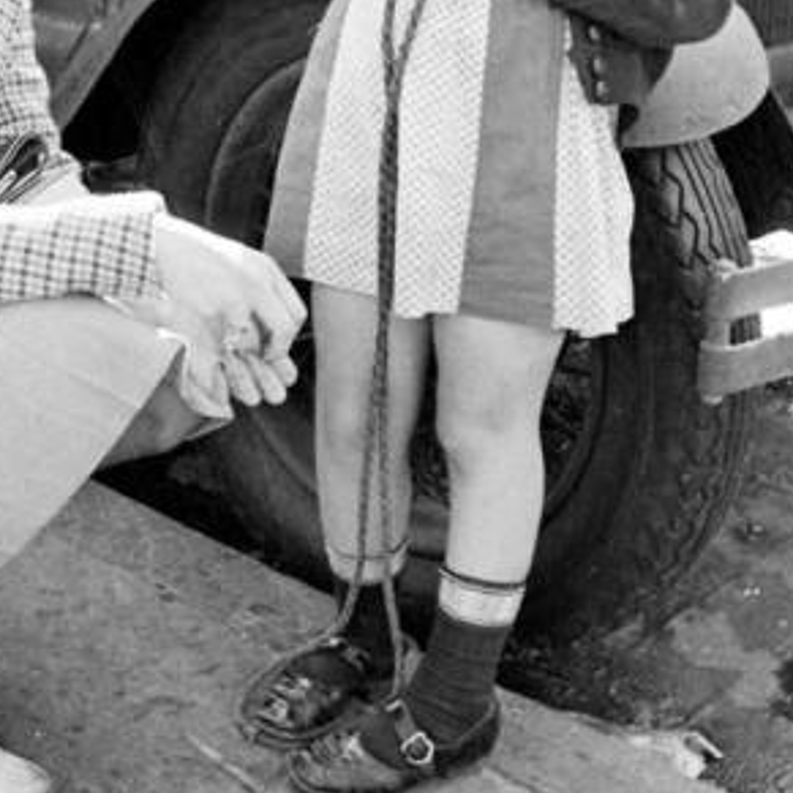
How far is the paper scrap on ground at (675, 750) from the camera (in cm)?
277.7
